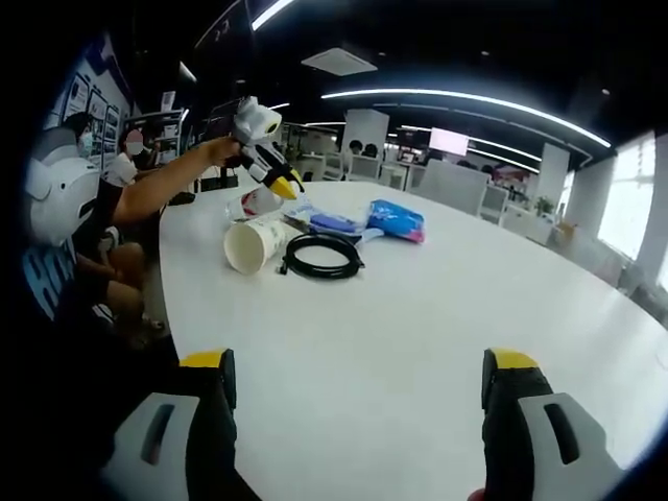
Compared with the spot at pixel 308,326, the spot at pixel 494,112 is farther from the lens by 286.5 cm.
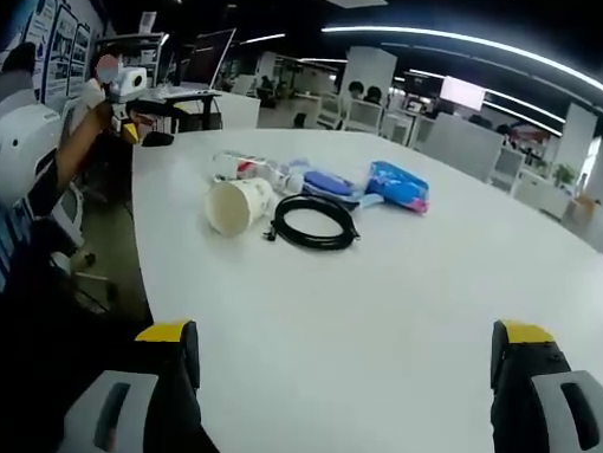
Compared with the spot at pixel 362,285, the spot at pixel 395,97 is farther from the lens by 373.3 cm.
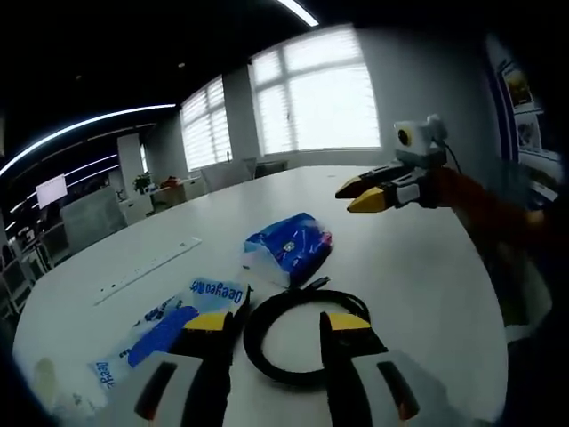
Compared with the spot at pixel 377,100, the spot at pixel 273,154 is farther from the lens by 109.9 cm.
